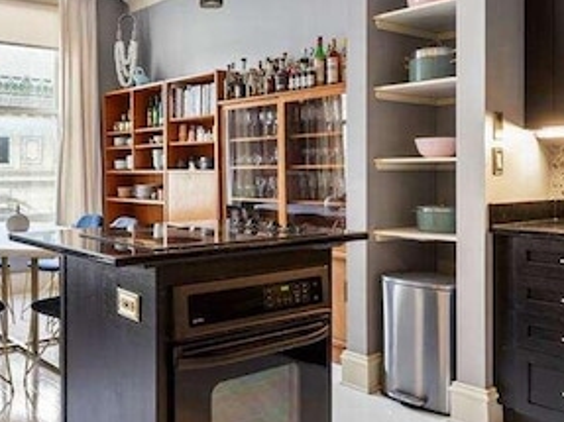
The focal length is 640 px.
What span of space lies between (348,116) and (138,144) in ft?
9.19

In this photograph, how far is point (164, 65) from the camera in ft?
19.6

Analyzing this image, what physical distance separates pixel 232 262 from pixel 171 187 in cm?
339

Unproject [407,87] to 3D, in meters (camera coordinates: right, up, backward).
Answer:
(0.65, 0.67, -3.56)

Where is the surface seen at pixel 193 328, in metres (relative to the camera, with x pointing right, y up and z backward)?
(-0.28, -0.36, -1.93)

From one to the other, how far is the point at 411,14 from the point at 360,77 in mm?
415

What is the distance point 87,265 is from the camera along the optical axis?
211 cm

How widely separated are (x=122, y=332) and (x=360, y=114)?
2136 millimetres

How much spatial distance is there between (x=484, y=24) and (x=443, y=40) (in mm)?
879

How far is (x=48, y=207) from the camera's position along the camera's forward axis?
612 cm

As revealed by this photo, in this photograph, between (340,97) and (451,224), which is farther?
(340,97)

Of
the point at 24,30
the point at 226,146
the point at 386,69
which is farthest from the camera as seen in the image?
the point at 24,30

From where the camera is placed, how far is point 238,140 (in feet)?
15.9

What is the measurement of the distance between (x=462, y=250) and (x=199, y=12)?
133 inches

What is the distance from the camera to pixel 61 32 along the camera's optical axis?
5.93 meters

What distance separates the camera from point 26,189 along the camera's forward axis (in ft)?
19.6

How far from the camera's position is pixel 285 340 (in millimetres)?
2210

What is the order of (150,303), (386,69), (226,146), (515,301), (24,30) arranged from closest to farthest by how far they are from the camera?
(150,303), (515,301), (386,69), (226,146), (24,30)

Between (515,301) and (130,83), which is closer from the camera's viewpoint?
(515,301)

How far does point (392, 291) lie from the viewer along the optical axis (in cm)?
356

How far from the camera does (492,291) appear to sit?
3218 mm

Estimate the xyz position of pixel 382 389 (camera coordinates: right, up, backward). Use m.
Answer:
(0.54, -1.00, -3.72)

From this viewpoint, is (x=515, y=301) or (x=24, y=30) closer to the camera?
(x=515, y=301)
